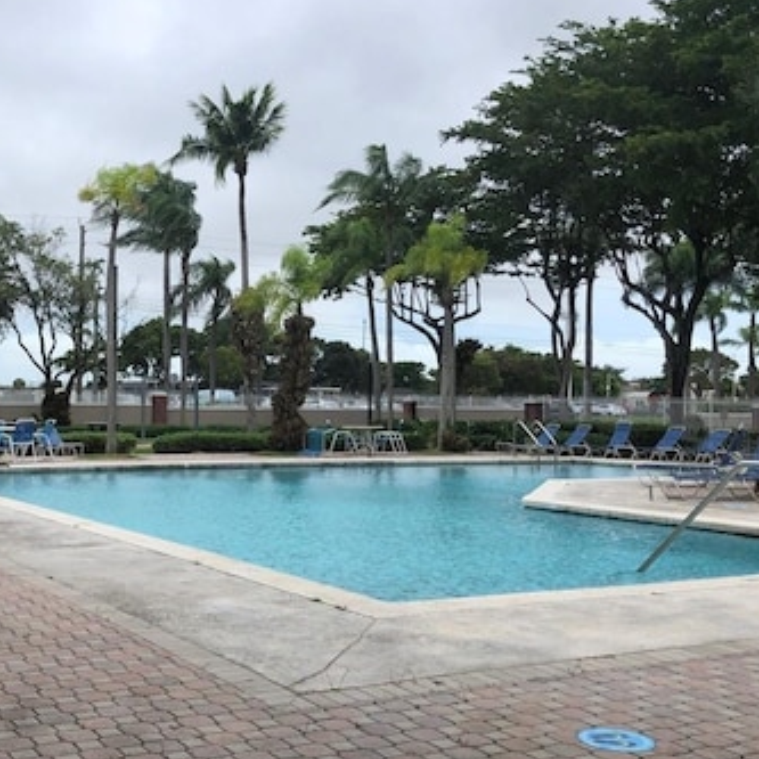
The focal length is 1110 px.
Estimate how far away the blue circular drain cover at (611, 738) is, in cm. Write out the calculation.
Opposite edges: (577, 737), (655, 744)
Actual size ≈ 32.9 cm
Size in pixels = sqrt((655 - 577)^2 + (744 - 737)^2) = 78 px
Depth = focal length * actual size / size in pixels = 1110 * 32.9 / 78 = 468.2 cm
